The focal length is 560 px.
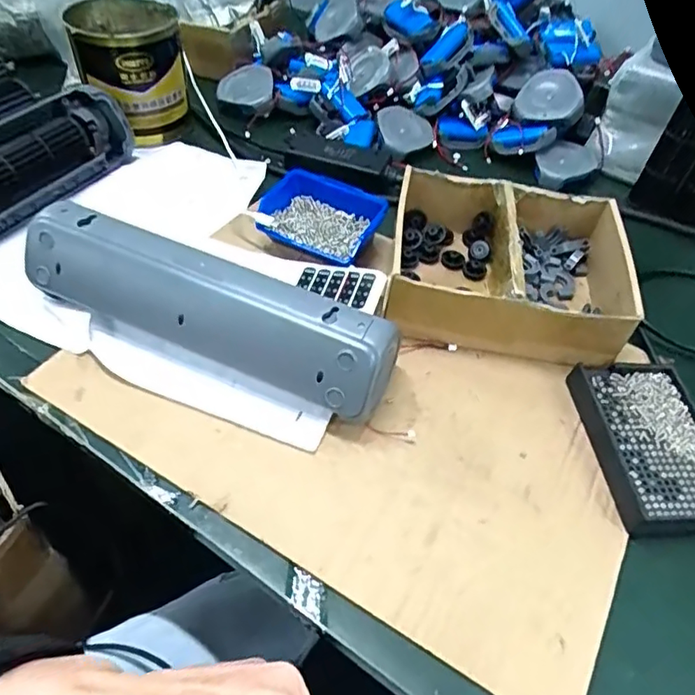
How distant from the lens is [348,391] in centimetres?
39.3

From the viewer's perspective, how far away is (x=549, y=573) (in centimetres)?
36.8

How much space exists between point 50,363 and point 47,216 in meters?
0.114

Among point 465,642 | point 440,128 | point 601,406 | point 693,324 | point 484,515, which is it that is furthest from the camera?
point 440,128

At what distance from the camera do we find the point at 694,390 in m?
0.466

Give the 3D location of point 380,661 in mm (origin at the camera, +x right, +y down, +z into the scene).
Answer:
(19, 184, 325)

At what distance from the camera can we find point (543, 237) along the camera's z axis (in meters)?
0.549

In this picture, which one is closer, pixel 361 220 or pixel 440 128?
pixel 361 220

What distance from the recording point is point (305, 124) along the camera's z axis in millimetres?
677

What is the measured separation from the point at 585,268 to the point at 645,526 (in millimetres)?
269

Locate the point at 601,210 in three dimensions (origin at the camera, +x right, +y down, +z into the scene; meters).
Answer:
(0.247, -0.133, 0.540)

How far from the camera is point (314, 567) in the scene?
13.91 inches

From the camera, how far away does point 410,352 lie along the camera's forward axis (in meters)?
0.475

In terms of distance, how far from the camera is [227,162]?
59.3cm

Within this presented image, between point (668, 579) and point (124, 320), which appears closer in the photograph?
point (668, 579)

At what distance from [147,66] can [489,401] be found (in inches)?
18.44

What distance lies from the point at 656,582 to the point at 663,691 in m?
0.063

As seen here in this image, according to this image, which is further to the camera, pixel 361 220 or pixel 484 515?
pixel 361 220

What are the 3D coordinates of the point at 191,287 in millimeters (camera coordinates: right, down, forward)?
(-117, -45, 415)

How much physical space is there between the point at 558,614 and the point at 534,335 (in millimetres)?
210

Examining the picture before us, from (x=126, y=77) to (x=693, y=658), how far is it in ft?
2.223

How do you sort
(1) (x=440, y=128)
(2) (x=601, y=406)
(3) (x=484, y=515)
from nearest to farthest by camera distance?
(3) (x=484, y=515), (2) (x=601, y=406), (1) (x=440, y=128)

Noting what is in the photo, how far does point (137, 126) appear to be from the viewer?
60.4cm
